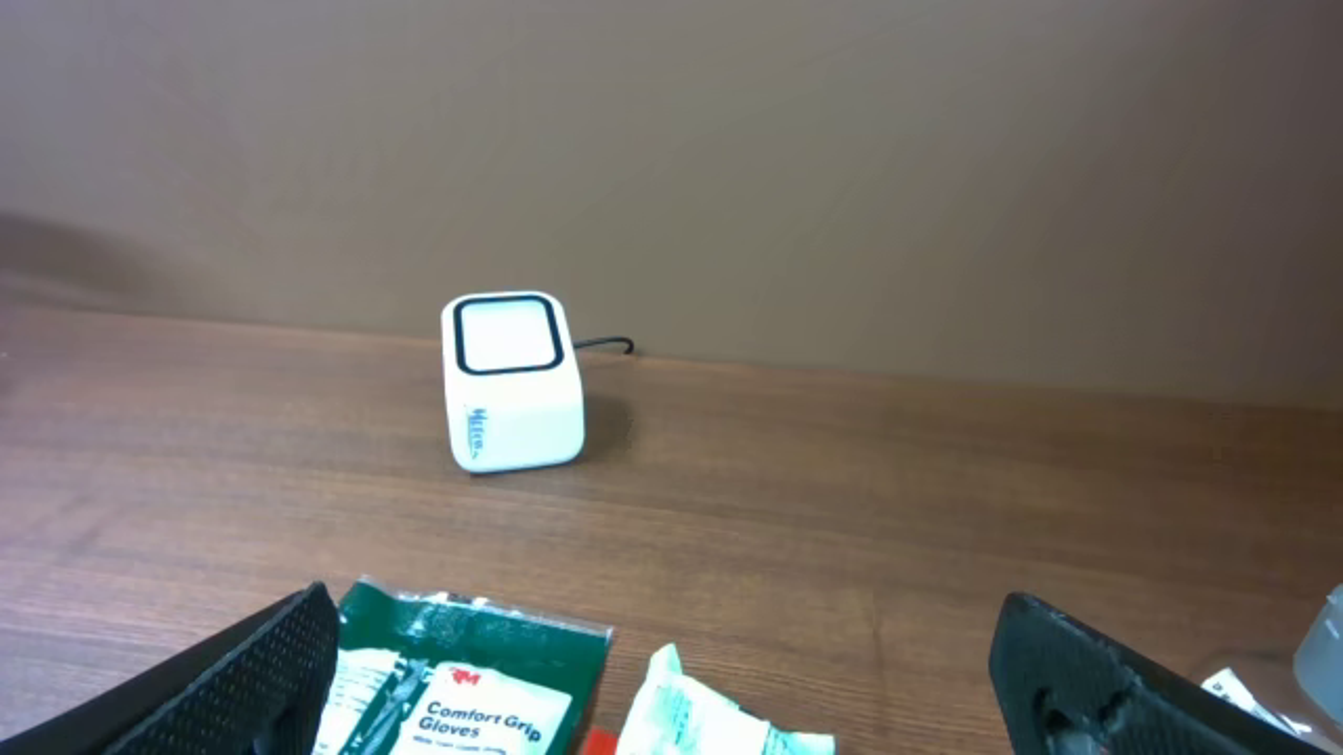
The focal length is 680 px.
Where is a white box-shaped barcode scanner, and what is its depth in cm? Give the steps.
Location: (510, 365)
Edge pixels: (446, 386), (578, 375)
Apparent size = sqrt((578 - 446)**2 + (386 - 375)**2) = 132 px
Actual size ~ 8.5 cm
Depth = focal length * actual size / apparent size = 680 * 8.5 / 132 = 43.8 cm
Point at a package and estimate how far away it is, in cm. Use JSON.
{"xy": [469, 674], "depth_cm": 29.5}
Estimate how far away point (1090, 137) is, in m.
0.511
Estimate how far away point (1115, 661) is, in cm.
7.1
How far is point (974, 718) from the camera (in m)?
0.295
